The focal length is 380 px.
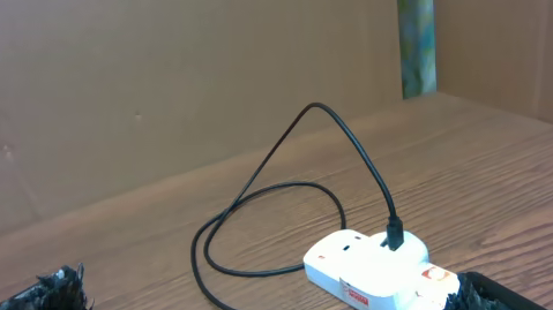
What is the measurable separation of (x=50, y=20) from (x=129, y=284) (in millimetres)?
368

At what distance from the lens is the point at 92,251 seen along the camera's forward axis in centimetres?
47.4

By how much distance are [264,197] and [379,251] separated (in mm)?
242

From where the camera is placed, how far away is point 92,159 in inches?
22.79

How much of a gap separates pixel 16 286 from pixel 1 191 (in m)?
0.182

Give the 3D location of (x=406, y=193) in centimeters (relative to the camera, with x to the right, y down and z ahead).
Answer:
(15.5, 4.5, 44.6)

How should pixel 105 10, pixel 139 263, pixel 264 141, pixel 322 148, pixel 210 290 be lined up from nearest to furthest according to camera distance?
pixel 210 290 < pixel 139 263 < pixel 105 10 < pixel 322 148 < pixel 264 141

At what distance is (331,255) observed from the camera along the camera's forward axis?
340 millimetres

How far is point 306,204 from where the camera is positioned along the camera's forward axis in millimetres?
467

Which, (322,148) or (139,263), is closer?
(139,263)

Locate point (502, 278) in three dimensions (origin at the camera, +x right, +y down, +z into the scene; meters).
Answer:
(0.187, 0.102, 0.308)

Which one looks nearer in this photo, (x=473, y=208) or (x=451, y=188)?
(x=473, y=208)

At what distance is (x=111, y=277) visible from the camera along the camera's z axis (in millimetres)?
420

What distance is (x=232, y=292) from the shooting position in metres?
0.360

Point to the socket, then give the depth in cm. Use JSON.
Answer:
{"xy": [371, 278], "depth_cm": 26.9}

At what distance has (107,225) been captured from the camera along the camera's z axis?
0.526 meters

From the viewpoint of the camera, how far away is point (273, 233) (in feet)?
1.411

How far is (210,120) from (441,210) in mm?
376
